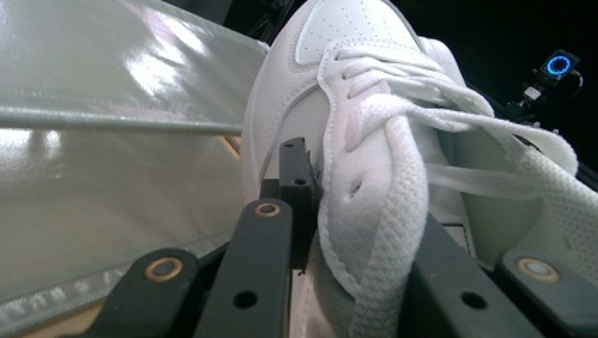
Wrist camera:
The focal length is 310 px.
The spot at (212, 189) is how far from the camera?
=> approximately 0.477 m
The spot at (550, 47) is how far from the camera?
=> approximately 1.415 m
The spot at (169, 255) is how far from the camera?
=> approximately 0.063 m
